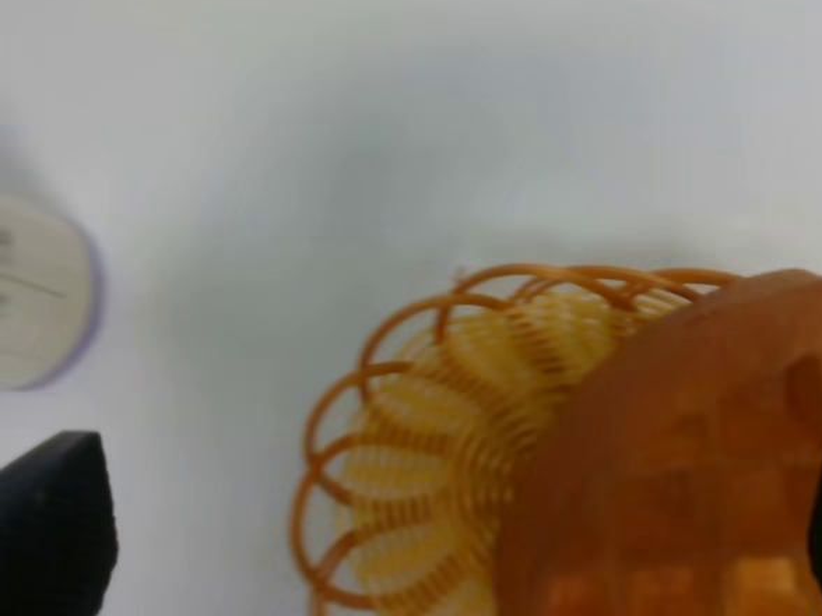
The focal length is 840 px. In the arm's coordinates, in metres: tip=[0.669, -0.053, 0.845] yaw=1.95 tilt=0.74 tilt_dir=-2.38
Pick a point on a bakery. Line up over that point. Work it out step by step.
Bakery: pixel (684, 463)
Going straight down, the gripper lands at: (563, 513)
Offset right in the image ≈ 0.024 m
Offset up in the image ≈ 0.010 m
Image right, in the arm's axes = (cos(yaw), sin(yaw)) = (cos(1.95), sin(1.95)) = (-0.370, 0.929)
Image up, in the arm's axes = (-sin(yaw), cos(yaw)) = (-0.929, -0.370)
Move = offset right × image right + offset up × image up = 0.024 × (-0.370, 0.929) + 0.010 × (-0.929, -0.370) = (-0.018, 0.019) m
Target = tip + move = (0.669, -0.053) + (-0.018, 0.019) = (0.651, -0.034) m
Length of the move = √((-0.018)² + 0.019²) = 0.026 m
Lined up before the move (within 0.02 m)? 0.026 ≥ 0.02, so no
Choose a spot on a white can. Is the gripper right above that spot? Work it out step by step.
White can: pixel (42, 295)
Going straight down, the gripper lands at: (563, 513)
Offset right in the image ≈ -0.180 m
Offset up in the image ≈ 0.074 m
Image right, in the arm's axes = (cos(yaw), sin(yaw)) = (cos(1.95), sin(1.95)) = (-0.370, 0.929)
Image up, in the arm's axes = (-sin(yaw), cos(yaw)) = (-0.929, -0.370)
Move = offset right × image right + offset up × image up = -0.180 × (-0.370, 0.929) + 0.074 × (-0.929, -0.370) = (-0.002, -0.195) m
Target = tip + move = (0.669, -0.053) + (-0.002, -0.195) = (0.667, -0.248) m
Length of the move = √((-0.002)² + (-0.195)²) = 0.195 m
Lined up (within 0.02 m)? 0.195 ≥ 0.02, so no
